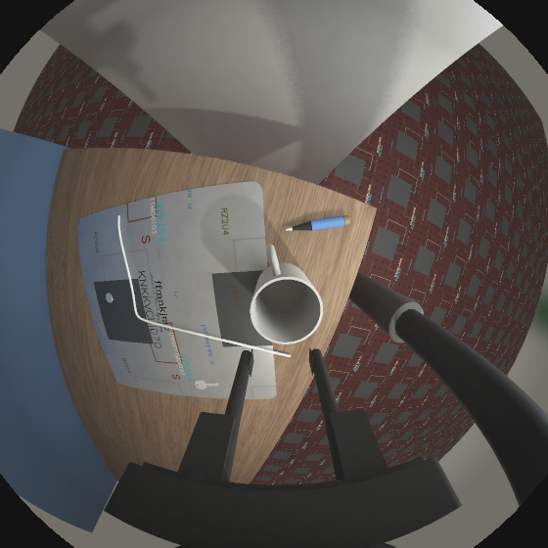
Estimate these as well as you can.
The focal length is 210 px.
For my depth test, please say which of the key located at [204, 385] and the surface at [300, 130] is the farther object.
The surface at [300, 130] is more distant.

For my depth test, please say which of the surface at [203, 218] and the surface at [126, 345] is the farther object.
The surface at [126, 345] is more distant.

For my depth test, please say which of the surface at [440, 312] and the surface at [114, 313] is the farther object.
The surface at [440, 312] is more distant.

For my depth test, please say which of the surface at [114, 318] and the surface at [369, 145] is the farther object.
The surface at [369, 145] is more distant.

camera to the mug located at [285, 303] distance pls
No need to be exact.
14 inches from the camera.

Estimate how far from the lens the marker located at [323, 223] is. No need to be exact.
Looks like 13 inches.

